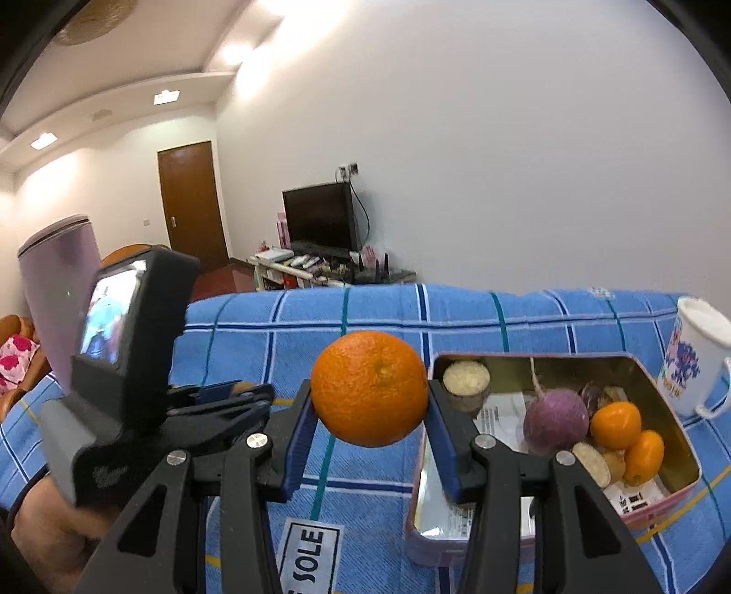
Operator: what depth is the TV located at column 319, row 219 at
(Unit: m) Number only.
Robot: 1.829
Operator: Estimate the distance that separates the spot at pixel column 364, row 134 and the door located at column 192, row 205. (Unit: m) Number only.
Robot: 3.359
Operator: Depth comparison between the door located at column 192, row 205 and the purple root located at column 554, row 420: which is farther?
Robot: door
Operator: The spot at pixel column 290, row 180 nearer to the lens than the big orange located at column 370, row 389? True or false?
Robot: False
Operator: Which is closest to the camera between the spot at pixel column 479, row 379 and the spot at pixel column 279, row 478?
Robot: spot at pixel column 279, row 478
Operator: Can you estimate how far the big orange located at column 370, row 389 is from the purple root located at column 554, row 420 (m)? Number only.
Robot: 0.132
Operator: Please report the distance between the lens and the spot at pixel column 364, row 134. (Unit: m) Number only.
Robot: 1.465
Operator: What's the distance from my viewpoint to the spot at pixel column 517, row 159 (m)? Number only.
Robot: 0.945
